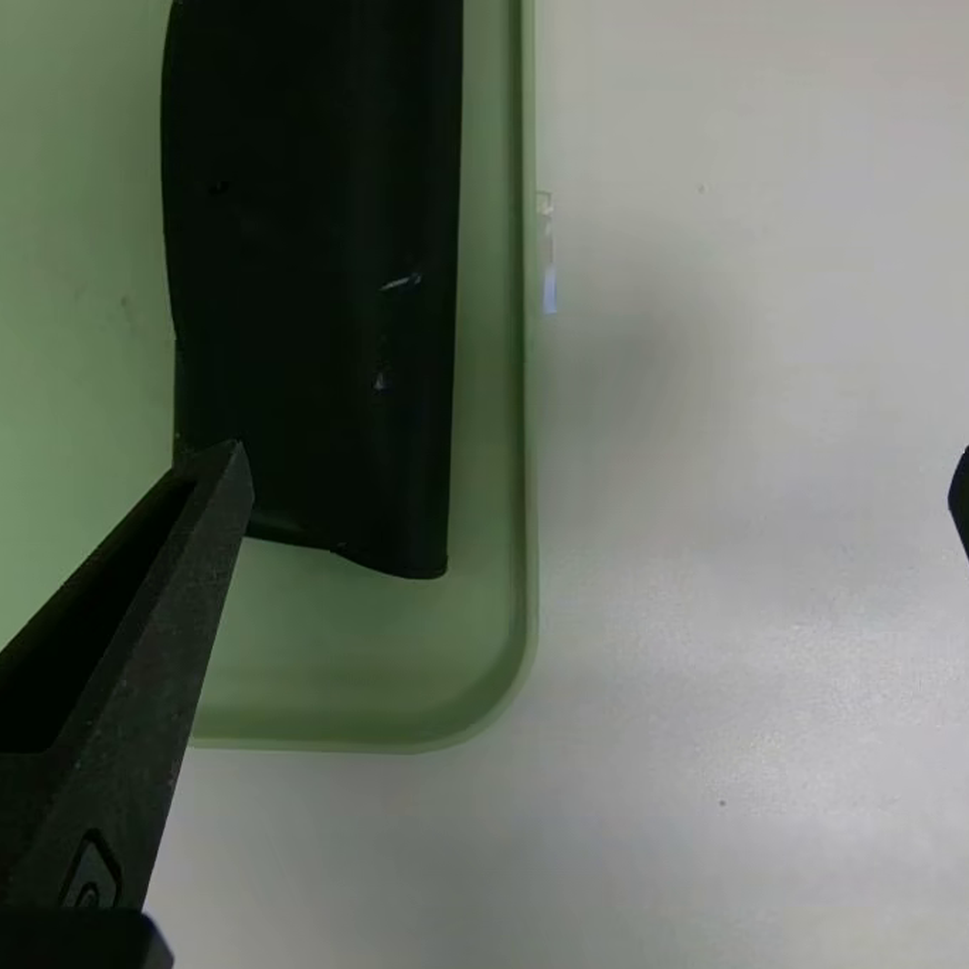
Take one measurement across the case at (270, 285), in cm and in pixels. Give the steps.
True size ~ 6.4 cm
Endpoints: (169, 283), (457, 290)
Apparent size = sqrt((457 - 169)**2 + (290 - 283)**2) = 288 px
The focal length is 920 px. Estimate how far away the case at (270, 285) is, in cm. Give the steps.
Depth = focal length * true size / apparent size = 920 * 6.4 / 288 = 20.4 cm
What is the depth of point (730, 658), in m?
0.237
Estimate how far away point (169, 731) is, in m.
0.092
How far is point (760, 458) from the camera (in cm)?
23.1
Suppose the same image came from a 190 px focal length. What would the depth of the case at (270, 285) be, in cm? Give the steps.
Depth = focal length * true size / apparent size = 190 * 6.4 / 288 = 4.2 cm
